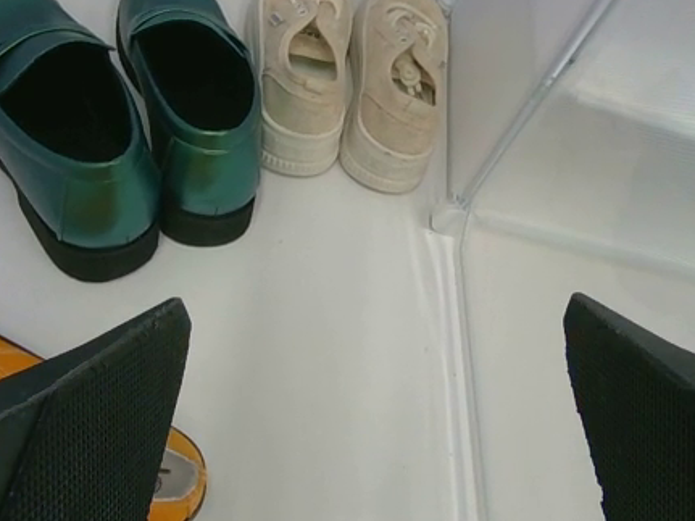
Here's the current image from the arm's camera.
point x=316, y=229 vs point x=681, y=58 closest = Point x=681, y=58
point x=29, y=147 camera depth = 36.9 cm
lens-to-point x=262, y=499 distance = 39.4 cm
range point x=316, y=229 to point x=268, y=284 = 6.5 cm
point x=647, y=128 observed depth = 44.2 cm
